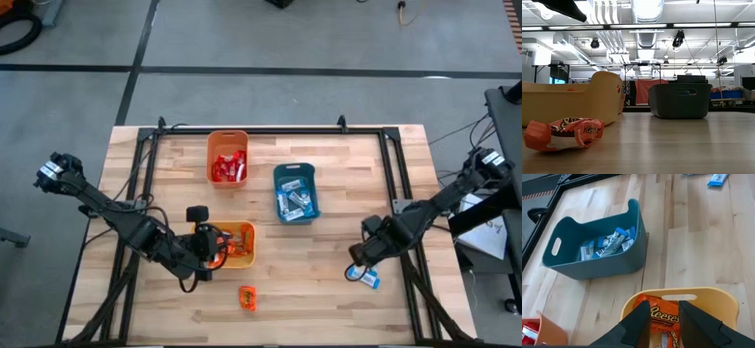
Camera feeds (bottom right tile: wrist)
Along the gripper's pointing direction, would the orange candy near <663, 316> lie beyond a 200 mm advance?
no
